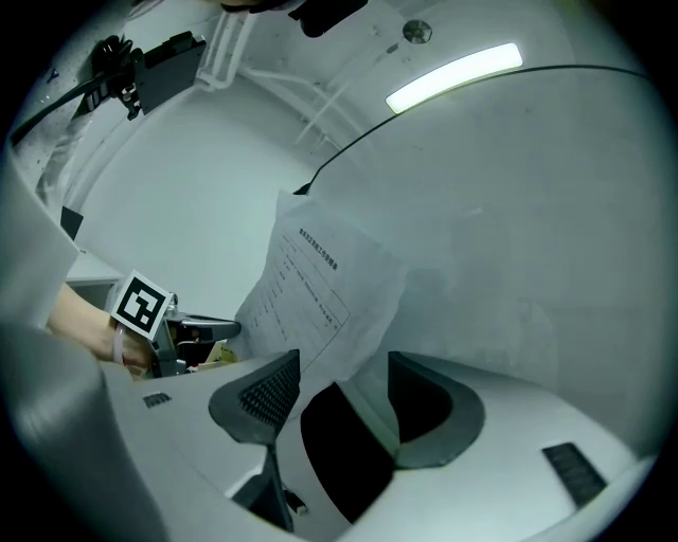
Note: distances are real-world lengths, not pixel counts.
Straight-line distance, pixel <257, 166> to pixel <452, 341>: 214 cm.
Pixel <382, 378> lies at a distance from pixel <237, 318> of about 27 cm.
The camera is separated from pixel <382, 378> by 10 cm.
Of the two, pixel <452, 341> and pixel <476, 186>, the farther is pixel <476, 186>.
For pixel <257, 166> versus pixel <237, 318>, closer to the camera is pixel <237, 318>.
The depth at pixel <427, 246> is 12 cm.
